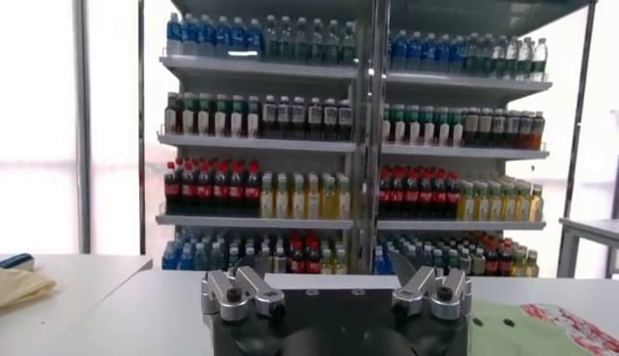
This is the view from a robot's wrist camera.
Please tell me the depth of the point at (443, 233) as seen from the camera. roughly 1794 mm
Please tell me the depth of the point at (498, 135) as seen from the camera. roughly 1575 mm
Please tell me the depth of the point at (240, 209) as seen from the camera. roughly 1476 mm
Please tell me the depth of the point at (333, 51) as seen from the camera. roughly 1481 mm
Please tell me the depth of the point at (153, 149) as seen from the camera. roughly 1825 mm
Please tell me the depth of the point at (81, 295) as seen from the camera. roughly 540 mm
